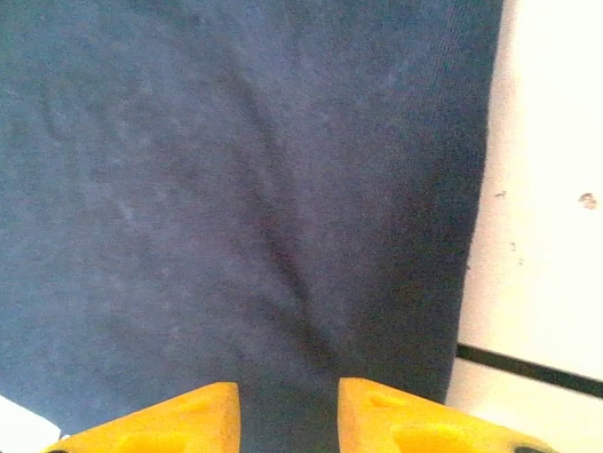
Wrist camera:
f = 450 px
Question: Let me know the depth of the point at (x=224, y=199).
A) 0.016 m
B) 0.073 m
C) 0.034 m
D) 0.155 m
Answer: D

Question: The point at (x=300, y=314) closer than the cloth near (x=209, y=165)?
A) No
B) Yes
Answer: B

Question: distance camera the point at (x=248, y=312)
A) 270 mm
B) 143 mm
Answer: B

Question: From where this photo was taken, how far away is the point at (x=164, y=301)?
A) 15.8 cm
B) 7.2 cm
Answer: A

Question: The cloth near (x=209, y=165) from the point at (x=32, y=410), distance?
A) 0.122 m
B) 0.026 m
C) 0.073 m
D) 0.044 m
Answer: A

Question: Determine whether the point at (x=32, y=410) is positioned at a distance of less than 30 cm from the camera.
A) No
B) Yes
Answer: B

